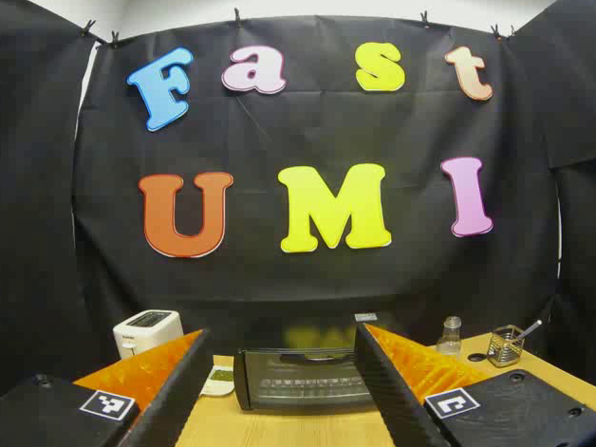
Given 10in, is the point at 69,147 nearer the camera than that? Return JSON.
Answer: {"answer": false}
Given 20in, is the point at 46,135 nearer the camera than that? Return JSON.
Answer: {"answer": false}
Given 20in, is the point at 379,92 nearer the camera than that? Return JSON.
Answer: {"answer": false}
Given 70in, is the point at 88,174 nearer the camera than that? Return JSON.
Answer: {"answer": true}
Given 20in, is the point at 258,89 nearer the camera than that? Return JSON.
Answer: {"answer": false}
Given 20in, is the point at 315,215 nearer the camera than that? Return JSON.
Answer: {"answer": false}
